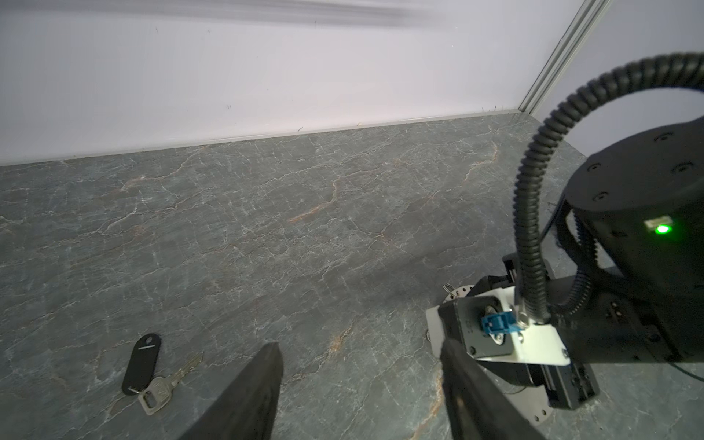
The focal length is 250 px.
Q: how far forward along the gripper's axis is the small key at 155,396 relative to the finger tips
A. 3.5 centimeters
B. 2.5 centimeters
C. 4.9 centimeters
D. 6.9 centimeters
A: D
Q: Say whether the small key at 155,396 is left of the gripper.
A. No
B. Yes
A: B
